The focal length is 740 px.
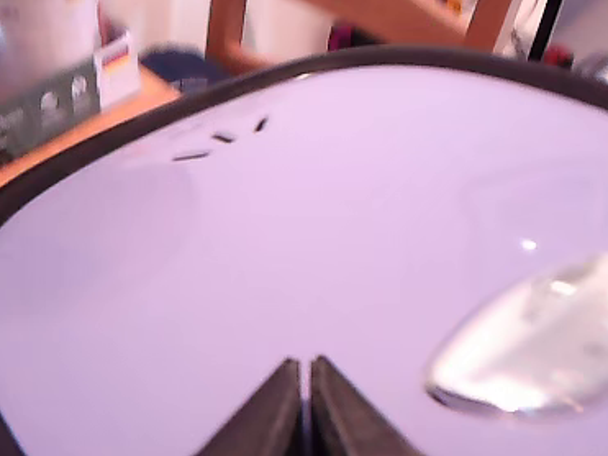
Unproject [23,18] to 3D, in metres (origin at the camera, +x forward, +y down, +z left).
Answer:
(0.471, -0.135, 0.181)

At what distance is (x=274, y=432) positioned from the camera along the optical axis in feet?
0.34

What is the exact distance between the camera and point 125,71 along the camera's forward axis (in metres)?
0.56

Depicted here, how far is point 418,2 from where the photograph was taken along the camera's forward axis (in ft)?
2.25

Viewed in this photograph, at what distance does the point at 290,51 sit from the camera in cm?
103.1

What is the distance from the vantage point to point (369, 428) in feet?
0.34

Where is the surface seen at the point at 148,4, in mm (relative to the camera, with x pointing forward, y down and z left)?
(821, -252, 175)

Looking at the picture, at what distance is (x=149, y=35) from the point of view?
0.85 metres

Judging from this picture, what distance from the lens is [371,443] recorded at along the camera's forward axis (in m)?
0.10

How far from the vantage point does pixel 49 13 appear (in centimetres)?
47.8

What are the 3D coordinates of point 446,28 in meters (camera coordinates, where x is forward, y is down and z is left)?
(0.679, -0.182, -0.130)

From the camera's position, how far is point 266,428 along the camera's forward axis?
0.10 meters
